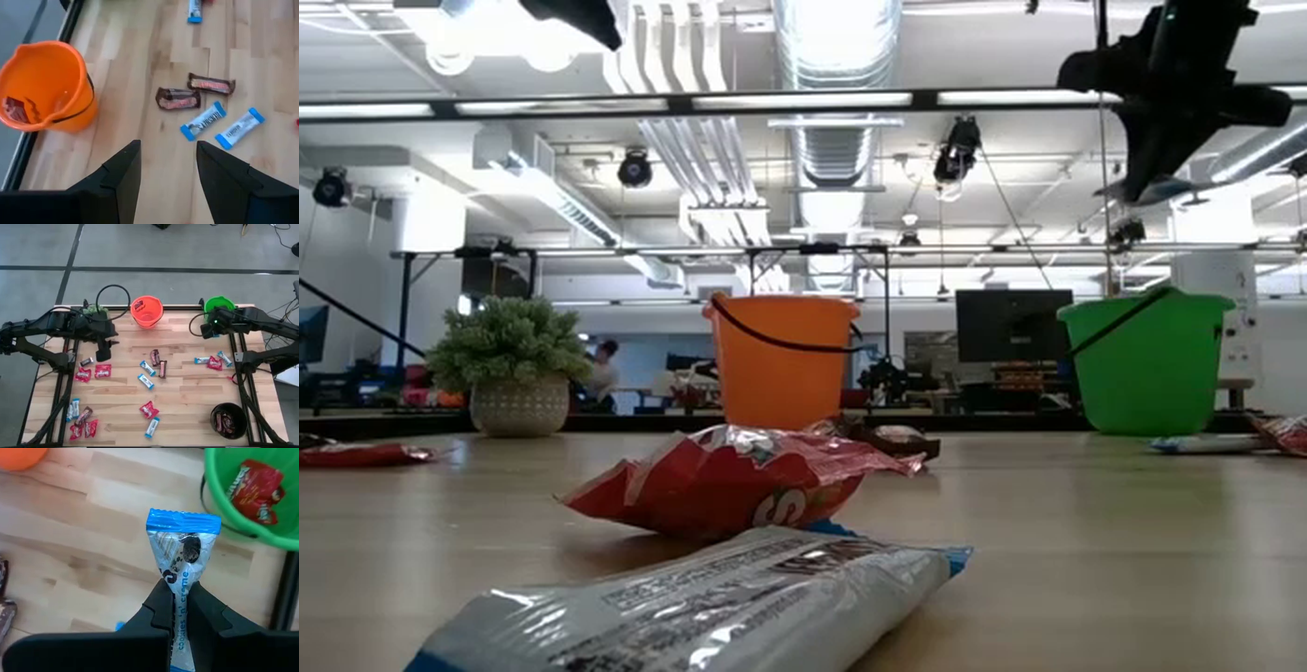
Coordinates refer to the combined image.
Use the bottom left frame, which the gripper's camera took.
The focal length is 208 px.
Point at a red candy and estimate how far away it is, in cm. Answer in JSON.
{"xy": [255, 482], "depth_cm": 27.1}
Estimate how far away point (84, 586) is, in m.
0.313
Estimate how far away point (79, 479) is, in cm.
33.4
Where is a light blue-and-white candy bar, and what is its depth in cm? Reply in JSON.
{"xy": [183, 552], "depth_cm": 9.1}
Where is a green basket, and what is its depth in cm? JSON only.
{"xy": [280, 487], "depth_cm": 28.1}
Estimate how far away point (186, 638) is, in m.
0.098
